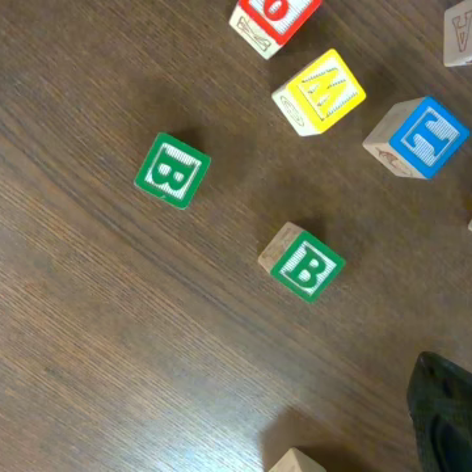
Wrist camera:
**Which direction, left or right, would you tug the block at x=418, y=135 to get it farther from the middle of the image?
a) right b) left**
a) right

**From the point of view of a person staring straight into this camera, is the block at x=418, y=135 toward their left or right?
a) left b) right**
a) left

